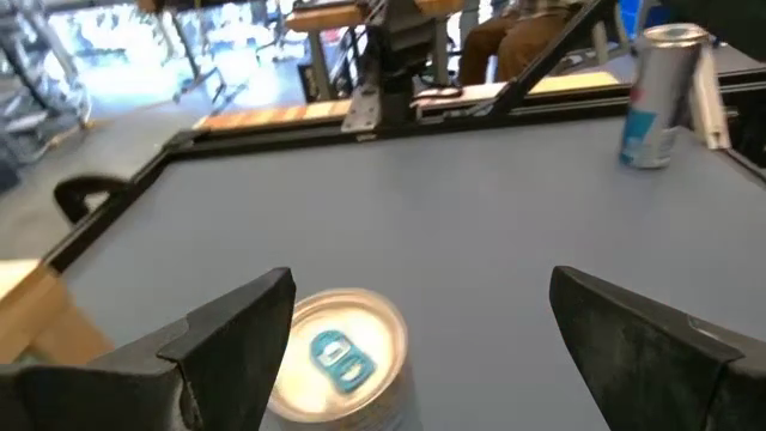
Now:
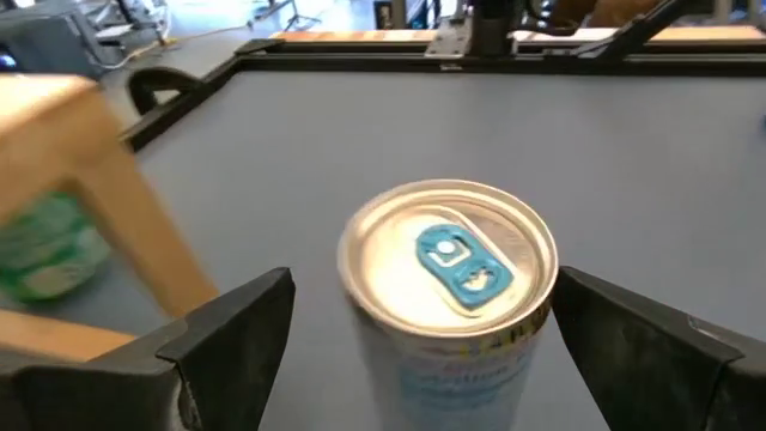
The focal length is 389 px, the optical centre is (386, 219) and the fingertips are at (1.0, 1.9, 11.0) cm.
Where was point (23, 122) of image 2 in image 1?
out of view
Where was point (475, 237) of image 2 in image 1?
[350, 337]
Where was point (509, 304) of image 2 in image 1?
[374, 384]
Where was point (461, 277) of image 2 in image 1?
[341, 370]
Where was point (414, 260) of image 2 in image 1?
[309, 363]
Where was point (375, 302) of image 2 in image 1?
[287, 405]
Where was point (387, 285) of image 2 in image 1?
[293, 388]
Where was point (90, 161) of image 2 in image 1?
[46, 325]
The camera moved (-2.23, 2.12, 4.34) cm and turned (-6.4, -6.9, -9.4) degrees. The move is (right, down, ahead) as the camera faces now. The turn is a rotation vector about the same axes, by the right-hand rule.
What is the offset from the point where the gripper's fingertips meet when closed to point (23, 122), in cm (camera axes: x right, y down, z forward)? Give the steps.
In image 1: out of view, so can't triangulate
Estimated depth ~ 9.9 cm
Right of the camera ~ -9.4 cm
Down from the camera ~ -2.5 cm
Offset = (right, down, depth) - fingertips = (-9.4, -2.5, 9.9) - (1.0, 1.9, 11.0) = (-10.4, -4.4, -1.1) cm
Is that point where the fingertips would close? no
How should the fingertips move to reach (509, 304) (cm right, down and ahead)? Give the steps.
In image 1: (374, 384)
Lens distortion: small
Corrected for the turn = (374, 384) rotated by (6.4, 6.9, 9.4) degrees = (398, 335)
Disparity in x = 398 - 509 = -111 px
Pixels from centre = 398 - 386 = 12 px
Depth = (focal length * move right - pixels from centre * move ahead) / disparity = (389 * (-2.23) - 12 * 4.34) / (-111) = (-867.47 - 52.08) / (-111) = -919.55 / (-111) = 8.3 cm
Right of the camera = (x - centre x) * depth / focal length = (509 - 386) * 8.3 / 389 = 2.6 cm
Down from the camera = (y - centre y) * depth / focal length = (304 - 219) * 8.3 / 389 = 1.8 cm
Offset = (right, down, depth) - fingertips = (2.6, 1.8, 8.3) - (1.0, 1.9, 11.0) = (1.6, -0.1, -2.7) cm
Is that point where the fingertips would close? yes
